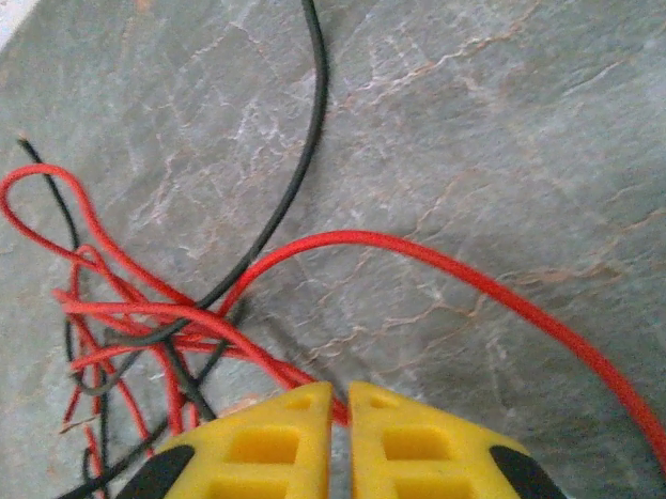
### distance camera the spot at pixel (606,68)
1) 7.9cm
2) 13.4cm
1) 7.9cm

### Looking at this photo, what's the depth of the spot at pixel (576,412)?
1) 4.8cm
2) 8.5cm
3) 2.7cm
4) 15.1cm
2) 8.5cm

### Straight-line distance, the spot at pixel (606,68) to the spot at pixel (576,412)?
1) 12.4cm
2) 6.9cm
2) 6.9cm

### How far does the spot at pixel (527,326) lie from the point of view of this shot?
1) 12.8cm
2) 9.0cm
2) 9.0cm

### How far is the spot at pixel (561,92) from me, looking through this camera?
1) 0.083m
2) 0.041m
1) 0.083m

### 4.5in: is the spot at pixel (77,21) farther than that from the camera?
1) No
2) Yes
2) Yes

